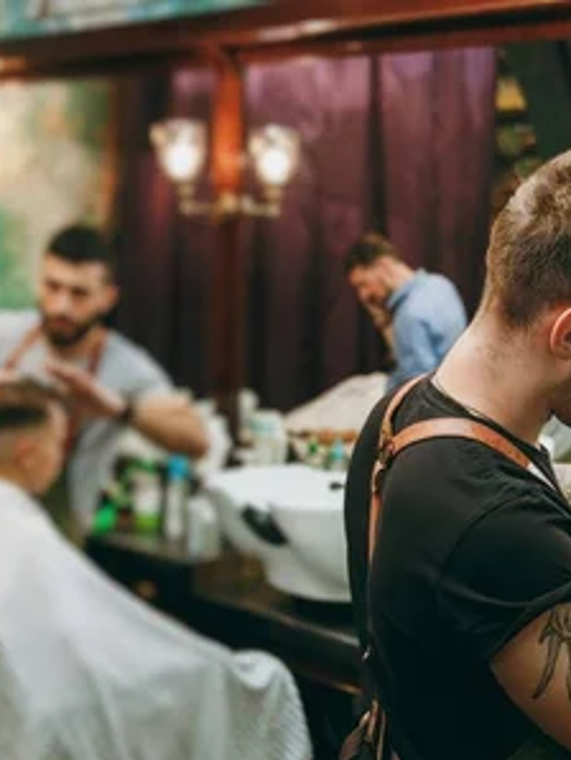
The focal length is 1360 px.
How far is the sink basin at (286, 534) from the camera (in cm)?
292.8
